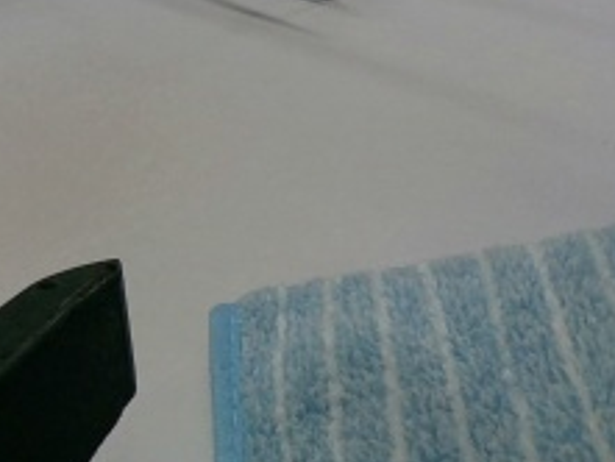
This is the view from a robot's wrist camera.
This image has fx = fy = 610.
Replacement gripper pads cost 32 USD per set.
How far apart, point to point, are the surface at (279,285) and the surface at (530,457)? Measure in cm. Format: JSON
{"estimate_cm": 8.7}
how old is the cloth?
Can't tell from the photo.
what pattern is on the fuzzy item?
It has thin pale stripes running across it.
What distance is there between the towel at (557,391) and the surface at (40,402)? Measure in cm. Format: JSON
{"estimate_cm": 11.9}
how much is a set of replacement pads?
32 USD
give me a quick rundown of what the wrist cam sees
A blue striped cloth with a fuzzy texture lies on a plain pale surface, filling the lower right. A dark gripper finger pokes in at the lower left. The rest of the surface is mostly empty, with some faint shadows and a small dark bit at the top edge.
